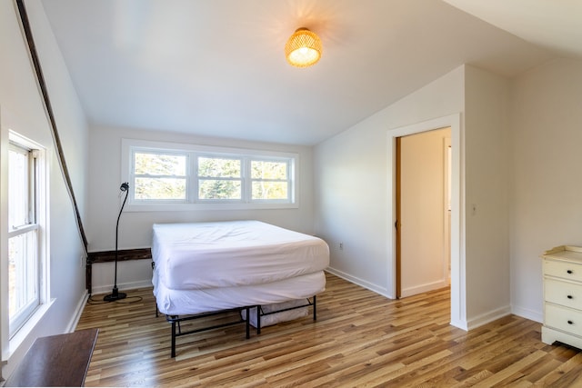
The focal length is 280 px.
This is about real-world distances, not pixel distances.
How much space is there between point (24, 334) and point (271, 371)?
1480 millimetres

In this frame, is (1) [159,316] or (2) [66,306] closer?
(2) [66,306]

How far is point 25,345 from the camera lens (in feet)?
4.83

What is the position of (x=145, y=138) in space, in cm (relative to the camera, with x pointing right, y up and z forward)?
(-203, 78, 393)

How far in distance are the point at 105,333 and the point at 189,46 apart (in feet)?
8.66

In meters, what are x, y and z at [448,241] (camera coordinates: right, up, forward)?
(2.24, -0.67, 3.97)

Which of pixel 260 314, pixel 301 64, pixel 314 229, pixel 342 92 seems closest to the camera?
pixel 301 64

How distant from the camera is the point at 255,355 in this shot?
222cm

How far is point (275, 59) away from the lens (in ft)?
8.43

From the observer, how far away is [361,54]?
2.52 m

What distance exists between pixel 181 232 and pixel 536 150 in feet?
12.7

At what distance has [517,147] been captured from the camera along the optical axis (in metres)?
3.02

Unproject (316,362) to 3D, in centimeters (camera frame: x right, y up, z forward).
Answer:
(19, -128, 213)

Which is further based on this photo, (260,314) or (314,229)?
(314,229)

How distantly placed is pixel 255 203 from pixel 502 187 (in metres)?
3.34

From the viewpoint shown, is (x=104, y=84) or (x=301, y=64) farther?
(x=104, y=84)

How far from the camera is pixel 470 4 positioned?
5.98 ft

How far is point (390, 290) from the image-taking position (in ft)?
11.4

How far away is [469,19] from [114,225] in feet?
14.5

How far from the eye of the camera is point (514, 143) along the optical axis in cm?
305

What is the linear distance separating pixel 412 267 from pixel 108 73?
4000mm

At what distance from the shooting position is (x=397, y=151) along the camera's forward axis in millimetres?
3443

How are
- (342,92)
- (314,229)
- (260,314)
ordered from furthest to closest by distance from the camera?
(314,229) → (342,92) → (260,314)
